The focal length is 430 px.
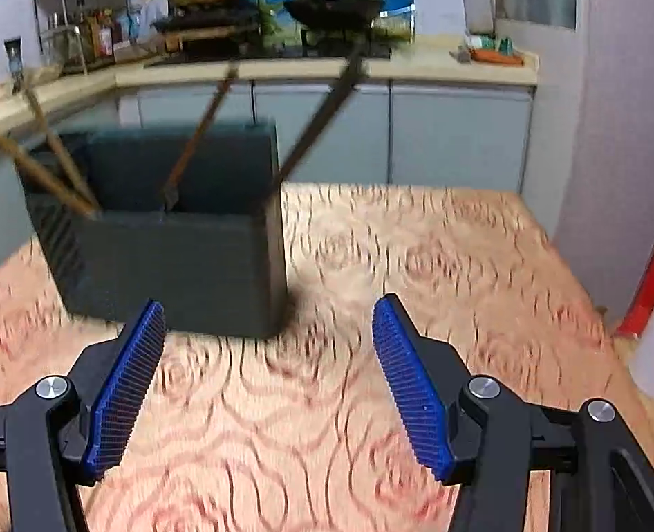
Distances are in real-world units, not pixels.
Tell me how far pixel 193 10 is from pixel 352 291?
1.175 meters

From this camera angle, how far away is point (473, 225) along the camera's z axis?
489 mm

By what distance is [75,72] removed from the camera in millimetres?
1159

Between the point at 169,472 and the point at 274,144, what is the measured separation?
23.6cm

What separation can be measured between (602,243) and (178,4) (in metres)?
1.378

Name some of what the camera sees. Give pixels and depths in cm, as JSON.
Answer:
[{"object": "cream countertop", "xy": [411, 66], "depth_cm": 94.9}]

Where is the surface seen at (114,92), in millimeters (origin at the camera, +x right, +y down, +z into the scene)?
(-629, -507, 1078)

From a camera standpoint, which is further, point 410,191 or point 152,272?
point 410,191

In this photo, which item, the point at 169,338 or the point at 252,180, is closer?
the point at 252,180

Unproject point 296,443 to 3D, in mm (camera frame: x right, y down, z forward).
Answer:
(-16, 117, 263)

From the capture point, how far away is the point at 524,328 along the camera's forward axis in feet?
1.126

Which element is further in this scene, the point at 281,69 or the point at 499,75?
the point at 281,69

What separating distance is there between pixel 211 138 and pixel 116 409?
0.247 meters

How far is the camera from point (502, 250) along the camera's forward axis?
0.446m

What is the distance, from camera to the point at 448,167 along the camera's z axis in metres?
1.087

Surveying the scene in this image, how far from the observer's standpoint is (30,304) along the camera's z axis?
0.361 metres

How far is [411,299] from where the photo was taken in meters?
0.385

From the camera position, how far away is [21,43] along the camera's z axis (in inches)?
36.06
